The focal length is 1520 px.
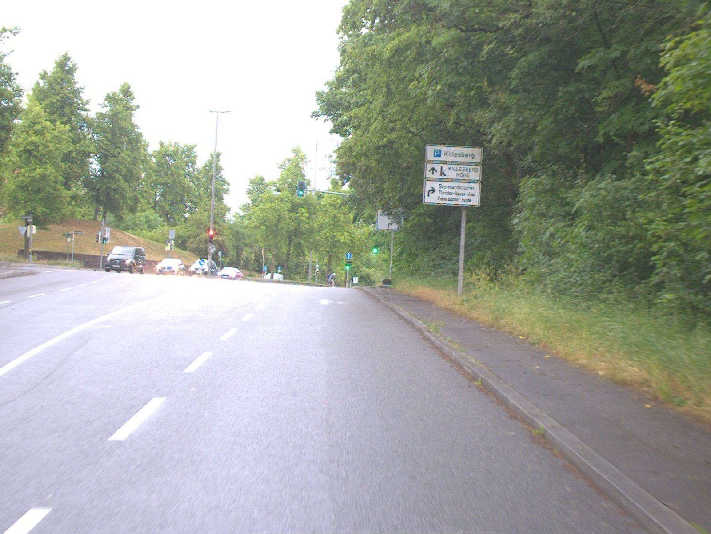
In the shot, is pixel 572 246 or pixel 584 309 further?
pixel 572 246

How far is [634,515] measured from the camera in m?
8.59

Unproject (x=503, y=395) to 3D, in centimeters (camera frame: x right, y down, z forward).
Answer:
(146, 126, 1502)

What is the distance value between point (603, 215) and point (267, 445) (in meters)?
13.7

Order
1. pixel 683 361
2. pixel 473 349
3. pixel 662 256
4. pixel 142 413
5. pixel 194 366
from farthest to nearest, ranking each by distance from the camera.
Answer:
pixel 662 256 → pixel 473 349 → pixel 194 366 → pixel 683 361 → pixel 142 413

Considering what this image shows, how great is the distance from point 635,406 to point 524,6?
50.2 ft

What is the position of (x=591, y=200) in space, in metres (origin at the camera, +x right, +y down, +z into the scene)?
(3.65, -1.02, 23.53)

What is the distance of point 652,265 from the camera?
897 inches

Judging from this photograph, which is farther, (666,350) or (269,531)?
(666,350)

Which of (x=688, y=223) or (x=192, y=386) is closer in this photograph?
(x=192, y=386)

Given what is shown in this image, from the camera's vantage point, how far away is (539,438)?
38.4ft

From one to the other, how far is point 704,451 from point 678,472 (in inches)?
40.2

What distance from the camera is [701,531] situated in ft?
24.7

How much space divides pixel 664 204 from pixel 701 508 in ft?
48.1

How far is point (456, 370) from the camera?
17.9 meters

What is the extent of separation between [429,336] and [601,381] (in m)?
8.73

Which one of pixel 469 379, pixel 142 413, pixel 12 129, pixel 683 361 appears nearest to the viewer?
pixel 142 413

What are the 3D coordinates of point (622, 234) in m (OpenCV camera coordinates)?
(4.01, -0.48, 22.86)

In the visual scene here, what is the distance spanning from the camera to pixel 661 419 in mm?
12419

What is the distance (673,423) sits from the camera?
1203 cm

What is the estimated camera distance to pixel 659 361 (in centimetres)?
1538

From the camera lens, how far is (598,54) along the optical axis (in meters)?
25.5

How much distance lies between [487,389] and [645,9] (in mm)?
11601
